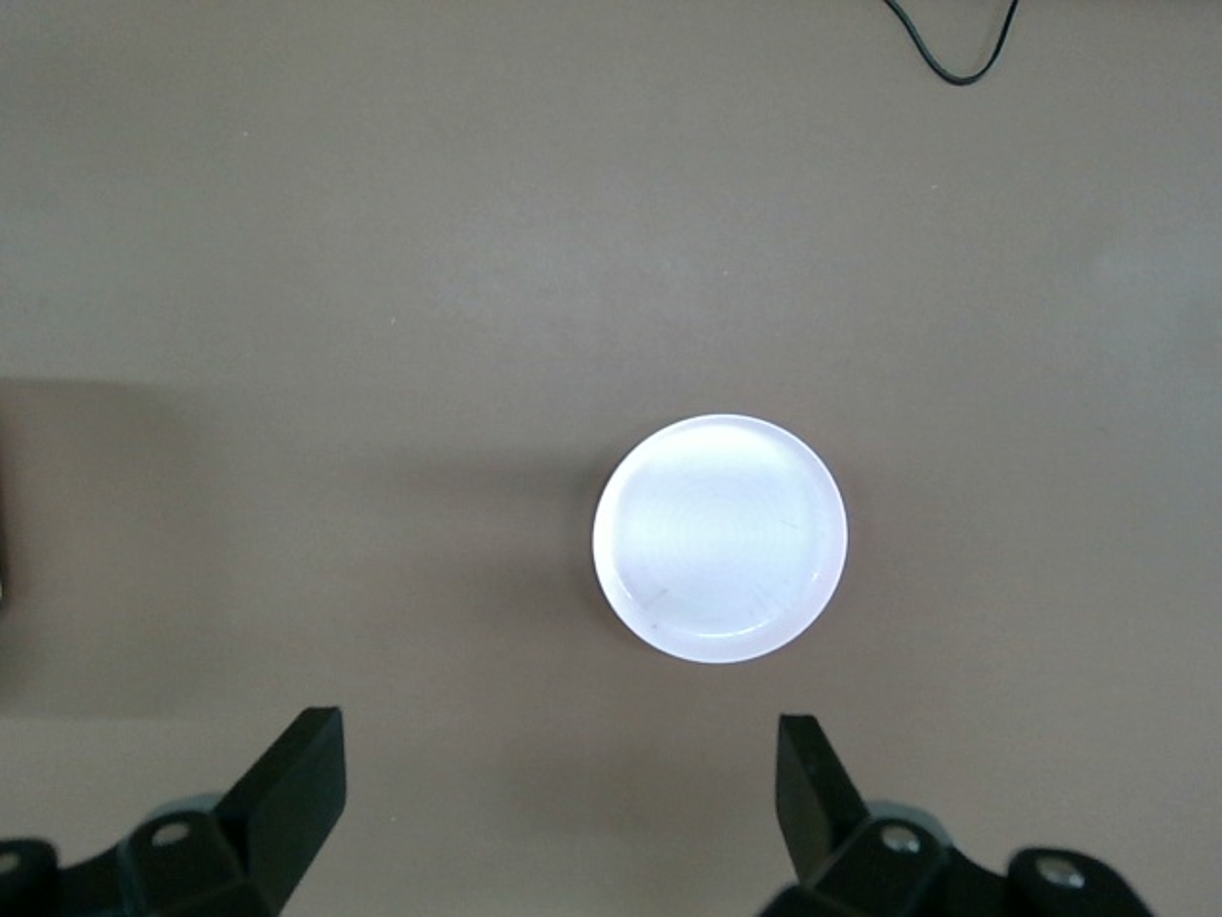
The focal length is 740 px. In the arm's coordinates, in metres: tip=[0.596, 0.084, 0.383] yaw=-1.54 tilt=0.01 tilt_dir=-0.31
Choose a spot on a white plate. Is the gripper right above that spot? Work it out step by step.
White plate: at (718, 520)
Where the gripper would land: (594, 487)
Gap right in the picture ≈ 0.091 m
Gap up in the picture ≈ -0.026 m
Picture right, in the arm's axes = (cos(yaw), sin(yaw)) = (cos(-1.54), sin(-1.54)) = (0.031, -1.000)
Picture up, in the arm's axes = (-sin(yaw), cos(yaw)) = (1.000, 0.031)
Move = gap right × picture right + gap up × picture up = 0.091 × (0.031, -1.000) + (-0.026) × (1.000, 0.031) = (-0.023, -0.092) m
Goal = tip + move = (0.596, 0.084) + (-0.023, -0.092) = (0.573, -0.008) m
Length of the move = √((-0.023)² + (-0.092)²) = 0.095 m
Lined up (within 0.02 m)? 0.095 ≥ 0.02, so no
